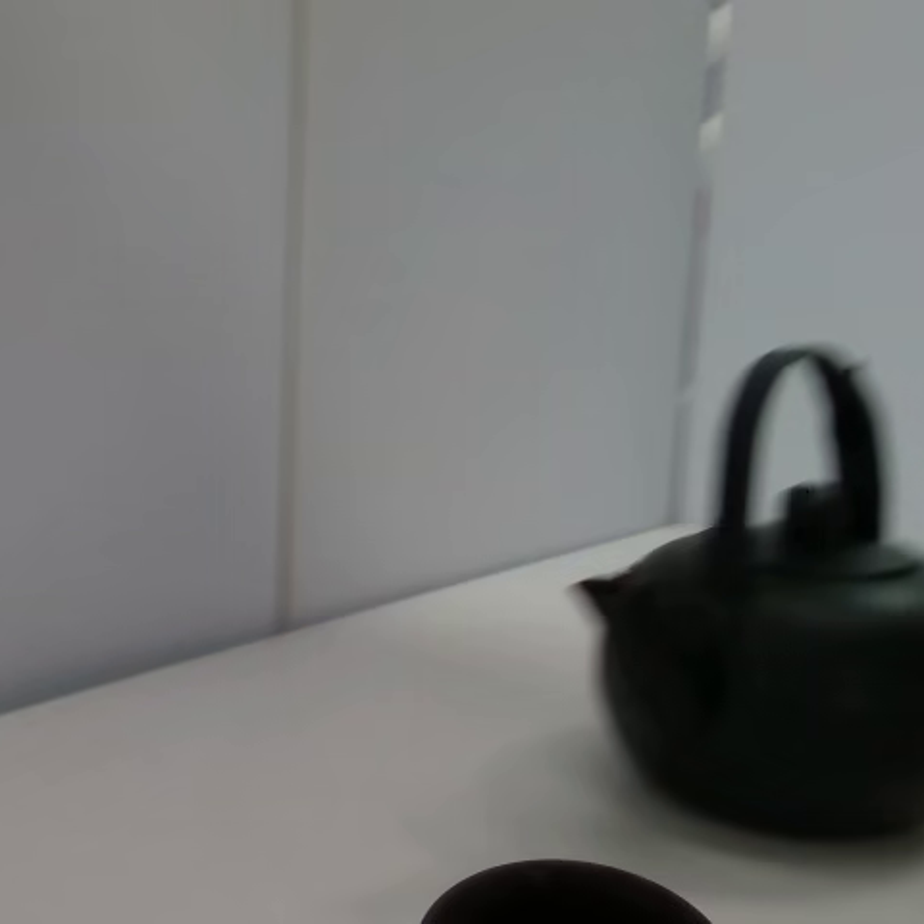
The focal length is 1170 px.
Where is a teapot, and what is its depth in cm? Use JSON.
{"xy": [765, 665], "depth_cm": 37.2}
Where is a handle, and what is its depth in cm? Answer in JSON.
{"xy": [849, 412], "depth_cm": 42.7}
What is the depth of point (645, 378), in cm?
83.4
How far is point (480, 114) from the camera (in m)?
0.67
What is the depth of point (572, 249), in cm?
74.8
